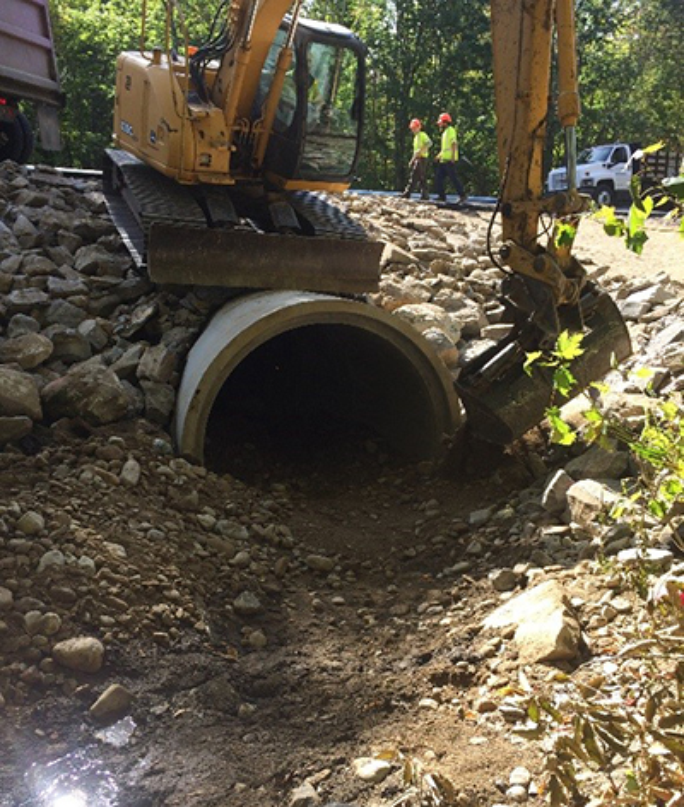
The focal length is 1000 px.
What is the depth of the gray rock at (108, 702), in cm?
366.8
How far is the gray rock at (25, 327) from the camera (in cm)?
656.2
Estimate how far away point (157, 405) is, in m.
6.059
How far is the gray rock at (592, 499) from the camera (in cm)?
462.1
